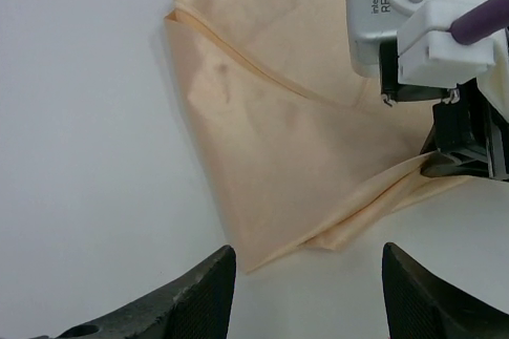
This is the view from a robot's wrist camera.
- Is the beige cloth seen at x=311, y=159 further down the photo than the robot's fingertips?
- no
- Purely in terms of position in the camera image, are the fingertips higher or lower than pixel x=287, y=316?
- higher
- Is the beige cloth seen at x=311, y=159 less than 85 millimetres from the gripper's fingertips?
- no
